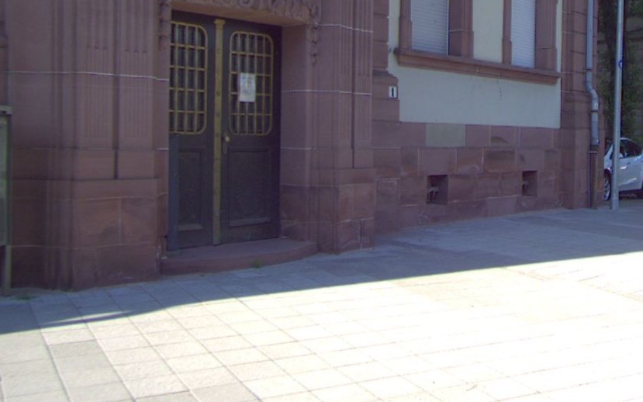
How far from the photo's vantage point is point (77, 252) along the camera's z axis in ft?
22.3

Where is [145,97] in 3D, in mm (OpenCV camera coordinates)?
(-1550, -898, 7092)

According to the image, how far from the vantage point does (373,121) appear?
32.6ft

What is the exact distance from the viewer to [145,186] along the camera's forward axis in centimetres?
710

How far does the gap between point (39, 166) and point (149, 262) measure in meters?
1.21

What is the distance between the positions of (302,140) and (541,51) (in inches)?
259

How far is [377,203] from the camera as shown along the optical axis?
33.1ft

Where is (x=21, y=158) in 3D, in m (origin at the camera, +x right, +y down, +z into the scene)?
(-2.51, -0.36, 6.90)

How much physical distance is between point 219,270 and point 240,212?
119 cm

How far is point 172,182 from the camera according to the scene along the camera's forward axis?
25.2 ft

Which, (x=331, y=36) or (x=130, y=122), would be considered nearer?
(x=130, y=122)

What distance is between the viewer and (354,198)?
29.4 feet

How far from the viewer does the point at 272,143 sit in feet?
29.2

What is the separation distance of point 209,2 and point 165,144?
1403mm

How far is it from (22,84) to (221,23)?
7.27ft

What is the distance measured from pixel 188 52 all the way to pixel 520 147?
668 centimetres

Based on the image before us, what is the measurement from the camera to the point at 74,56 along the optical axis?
671 cm

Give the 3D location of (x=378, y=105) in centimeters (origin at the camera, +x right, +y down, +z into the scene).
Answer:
(75, -121, 1003)

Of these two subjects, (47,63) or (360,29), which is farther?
(360,29)

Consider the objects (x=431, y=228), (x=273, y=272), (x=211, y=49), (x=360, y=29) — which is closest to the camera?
(x=273, y=272)

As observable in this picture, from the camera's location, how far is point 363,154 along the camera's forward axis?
9.06m

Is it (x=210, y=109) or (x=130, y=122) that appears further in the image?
(x=210, y=109)

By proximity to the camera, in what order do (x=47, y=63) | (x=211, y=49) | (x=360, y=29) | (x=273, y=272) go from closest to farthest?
(x=47, y=63) → (x=273, y=272) → (x=211, y=49) → (x=360, y=29)
